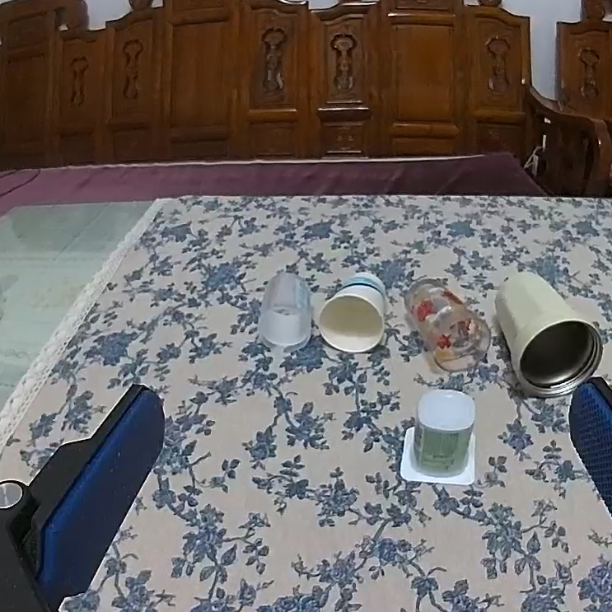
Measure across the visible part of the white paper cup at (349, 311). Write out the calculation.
Real size ≈ 6.7 cm
Endpoints: (321, 310), (385, 314)
Size in the image = √((385 − 321)² + (314 − 310)²) = 64 px
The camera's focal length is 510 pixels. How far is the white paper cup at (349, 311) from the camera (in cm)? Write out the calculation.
Distance from the camera = focal length × real size ÷ size in the image = 510 × 6.7 ÷ 64 = 53.4 cm
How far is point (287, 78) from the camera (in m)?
1.507
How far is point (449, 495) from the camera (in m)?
0.374
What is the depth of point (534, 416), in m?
0.453
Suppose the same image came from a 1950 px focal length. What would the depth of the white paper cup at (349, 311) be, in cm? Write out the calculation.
Distance from the camera = focal length × real size ÷ size in the image = 1950 × 6.7 ÷ 64 = 204.1 cm
